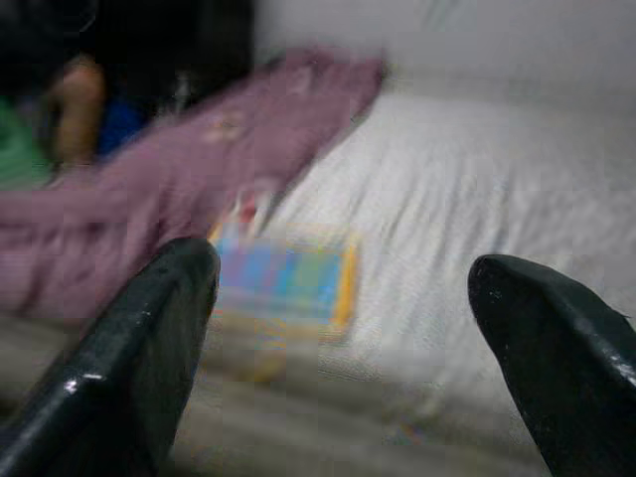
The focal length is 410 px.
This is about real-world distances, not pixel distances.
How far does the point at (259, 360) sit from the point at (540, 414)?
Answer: It comes to 344 mm.
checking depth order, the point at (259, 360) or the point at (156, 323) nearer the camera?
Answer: The nearer one is the point at (156, 323).
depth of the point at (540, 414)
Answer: Maybe 74 mm.
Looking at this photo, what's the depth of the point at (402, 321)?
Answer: I'd estimate 415 mm.
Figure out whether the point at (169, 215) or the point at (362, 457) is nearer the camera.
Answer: I'd say the point at (362, 457).
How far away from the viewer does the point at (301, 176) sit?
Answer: Roughly 704 mm.
